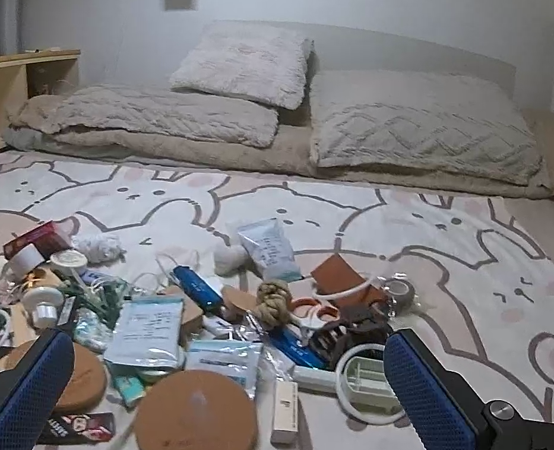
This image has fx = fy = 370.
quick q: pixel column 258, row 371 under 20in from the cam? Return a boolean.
True

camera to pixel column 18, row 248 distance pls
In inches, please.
16in

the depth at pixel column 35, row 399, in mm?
72mm

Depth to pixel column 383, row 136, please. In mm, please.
876mm

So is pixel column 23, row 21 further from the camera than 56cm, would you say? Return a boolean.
True

